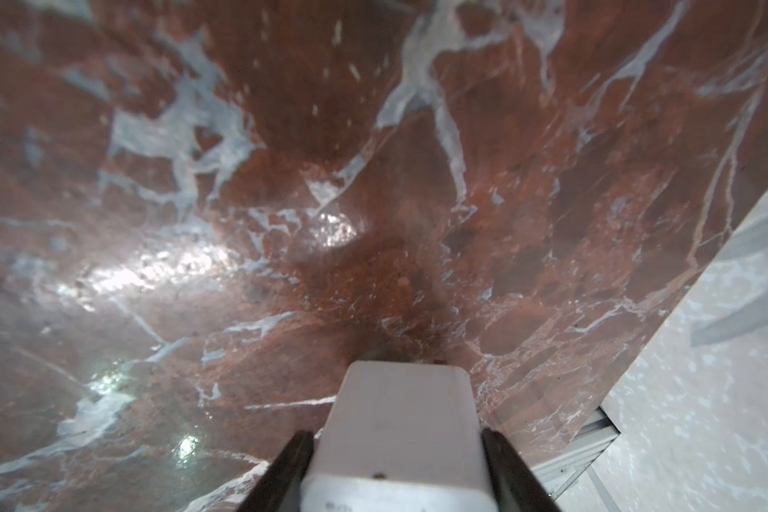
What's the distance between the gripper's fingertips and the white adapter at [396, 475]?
2.4 cm.

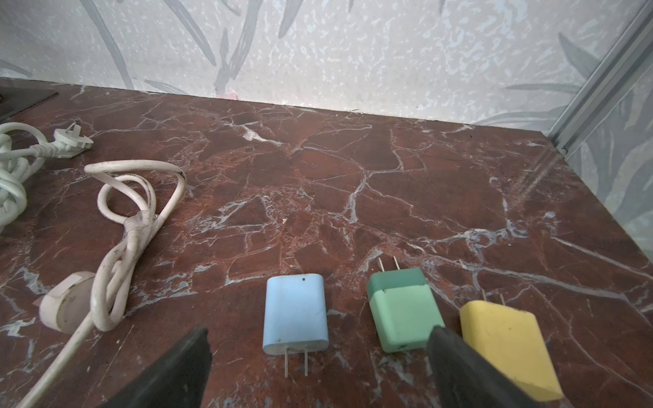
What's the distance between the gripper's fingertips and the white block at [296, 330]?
5.7 cm.

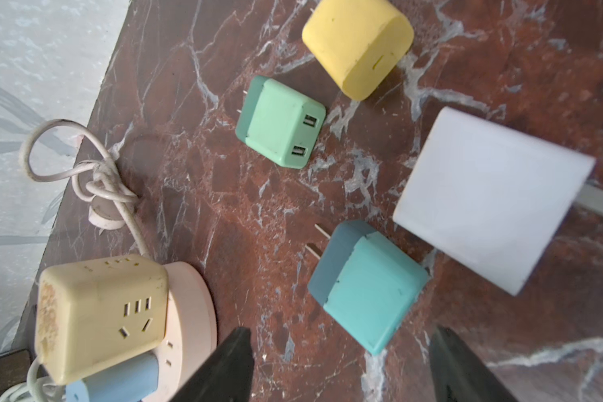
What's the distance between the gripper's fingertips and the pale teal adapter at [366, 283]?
3.1 cm.

